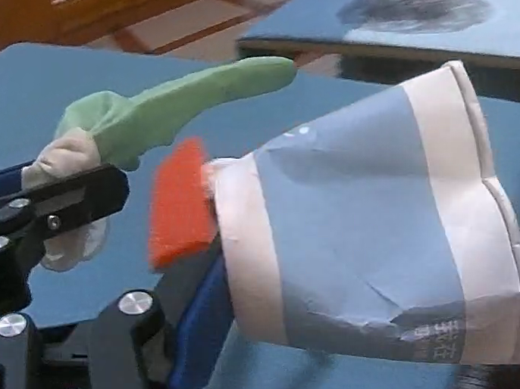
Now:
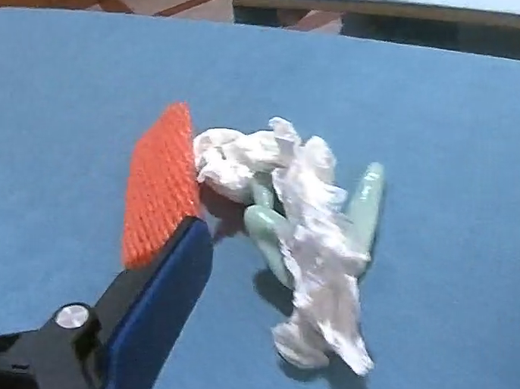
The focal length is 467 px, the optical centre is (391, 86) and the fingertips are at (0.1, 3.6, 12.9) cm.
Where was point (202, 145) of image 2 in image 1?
[214, 172]
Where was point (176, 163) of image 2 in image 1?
[194, 186]
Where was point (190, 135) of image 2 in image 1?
[203, 163]
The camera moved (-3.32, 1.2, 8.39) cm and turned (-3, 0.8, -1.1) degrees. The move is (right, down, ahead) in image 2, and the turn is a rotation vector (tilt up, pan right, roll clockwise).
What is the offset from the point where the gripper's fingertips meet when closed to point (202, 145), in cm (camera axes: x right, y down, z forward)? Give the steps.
Same point in image 1: (214, 172)
Lens distortion: too large to triangulate
Depth by eye ≈ 30.9 cm
Right of the camera ≈ -13.3 cm
Down from the camera ≈ 4.2 cm
Offset = (right, down, depth) − fingertips = (-13.3, 4.2, 30.9) − (0.1, 3.6, 12.9) = (-13.4, 0.6, 18.0) cm
Between the fingers? no
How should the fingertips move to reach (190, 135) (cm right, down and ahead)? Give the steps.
Same point in image 1: (203, 163)
Lens distortion: too large to triangulate
Depth by eye ≈ 31.0 cm
Right of the camera ≈ -14.3 cm
Down from the camera ≈ 3.5 cm
Offset = (right, down, depth) − fingertips = (-14.3, 3.5, 31.0) − (0.1, 3.6, 12.9) = (-14.4, -0.1, 18.1) cm
Between the fingers? no
